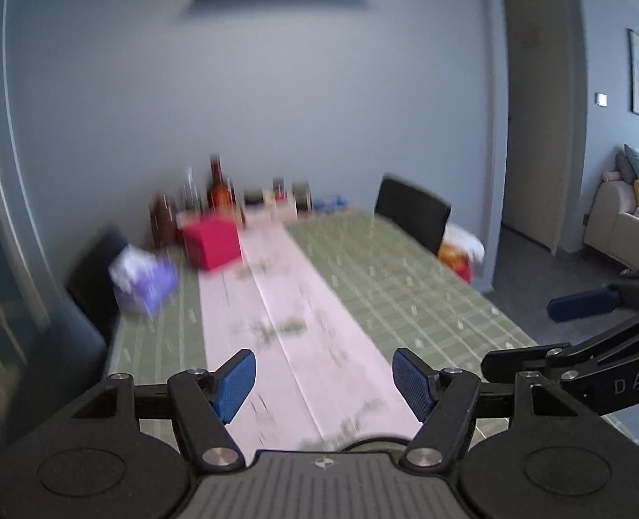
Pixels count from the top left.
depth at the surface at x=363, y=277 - 32.2 in
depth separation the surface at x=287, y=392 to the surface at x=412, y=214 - 19.3 in
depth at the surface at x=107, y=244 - 35.2 in
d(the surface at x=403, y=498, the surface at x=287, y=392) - 19.7 in
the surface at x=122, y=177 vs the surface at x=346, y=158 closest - The surface at x=122, y=177
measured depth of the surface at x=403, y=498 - 1.9 in
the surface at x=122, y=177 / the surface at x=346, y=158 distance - 33.0 in
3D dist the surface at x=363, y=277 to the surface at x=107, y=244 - 29.2 in
